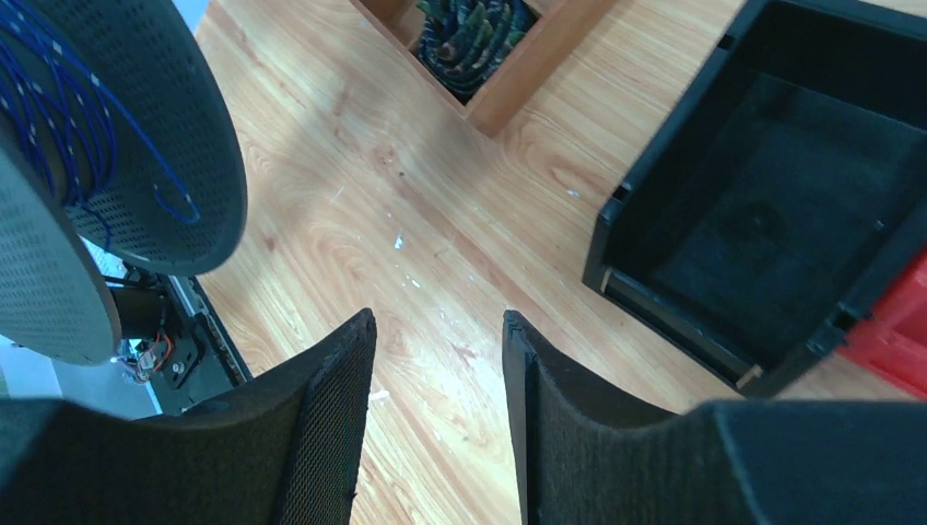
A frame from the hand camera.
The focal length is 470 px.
[INFO] the big grey perforated plastic spool near (59,317) left-right relation to gripper: left
[INFO] gripper advance to level with the black plastic bin near (761,229): 11.6 centimeters
[INFO] the black plastic bin near (761,229) L/R of the jaws: right
[INFO] the wooden compartment box near (536,60) left/right of gripper: right
[INFO] forward distance from the fingertips along the gripper's axis to the wooden compartment box near (536,60): 24.9 centimeters
